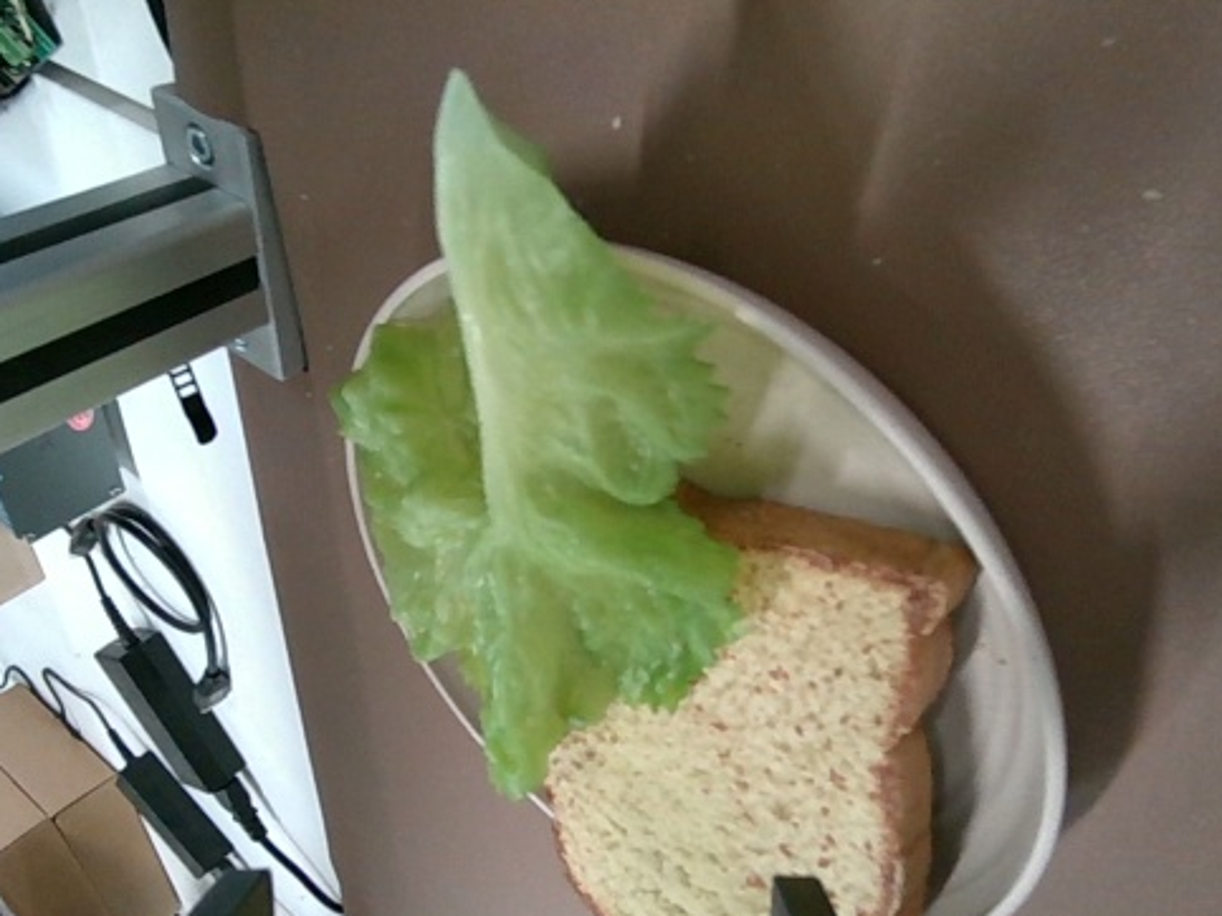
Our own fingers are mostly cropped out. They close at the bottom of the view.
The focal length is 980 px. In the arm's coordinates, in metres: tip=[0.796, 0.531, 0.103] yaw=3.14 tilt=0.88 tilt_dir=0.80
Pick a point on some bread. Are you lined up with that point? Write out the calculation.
Bread: at (777, 780)
Where the gripper would land, going straight down: (760, 659)
Offset right in the image ≈ 0.011 m
Offset up in the image ≈ -0.029 m
Image right, in the arm's axes = (cos(yaw), sin(yaw)) = (cos(3.14), sin(3.14)) = (-1.000, 0.002)
Image up, in the arm's axes = (-sin(yaw), cos(yaw)) = (-0.002, -1.000)
Move = offset right × image right + offset up × image up = 0.011 × (-1.000, 0.002) + (-0.029) × (-0.002, -1.000) = (-0.011, 0.029) m
New position = tip + move = (0.796, 0.531) + (-0.011, 0.029) = (0.785, 0.560) m
Distance to move = √((-0.011)² + 0.029²) = 0.031 m
Lined up (within 0.02 m)? 0.031 ≥ 0.02, so no
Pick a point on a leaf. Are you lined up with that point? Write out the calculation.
Leaf: at (540, 525)
Where the gripper would land, going straight down: (760, 659)
Offset right in the image ≈ -0.041 m
Offset up in the image ≈ 0.030 m
Image right, in the arm's axes = (cos(yaw), sin(yaw)) = (cos(3.14), sin(3.14)) = (-1.000, 0.002)
Image up, in the arm's axes = (-sin(yaw), cos(yaw)) = (-0.002, -1.000)
Move = offset right × image right + offset up × image up = -0.041 × (-1.000, 0.002) + 0.030 × (-0.002, -1.000) = (0.041, -0.030) m
New position = tip + move = (0.796, 0.531) + (0.041, -0.030) = (0.837, 0.501) m
Distance to move = √(0.041² + (-0.030)²) = 0.051 m
Lined up (within 0.02 m)? 0.051 ≥ 0.02, so no
